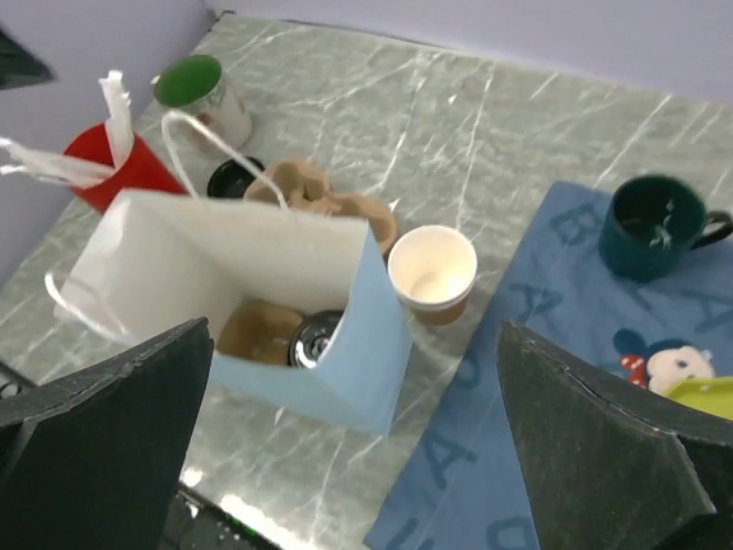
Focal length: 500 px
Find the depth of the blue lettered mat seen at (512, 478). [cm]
49.0 cm
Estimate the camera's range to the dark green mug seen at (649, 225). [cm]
55.5 cm
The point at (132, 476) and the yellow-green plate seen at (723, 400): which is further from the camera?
The yellow-green plate seen at (723, 400)
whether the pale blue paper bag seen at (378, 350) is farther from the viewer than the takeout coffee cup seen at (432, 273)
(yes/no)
No
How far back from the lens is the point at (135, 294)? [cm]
42.8 cm
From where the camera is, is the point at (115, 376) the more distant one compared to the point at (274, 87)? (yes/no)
No
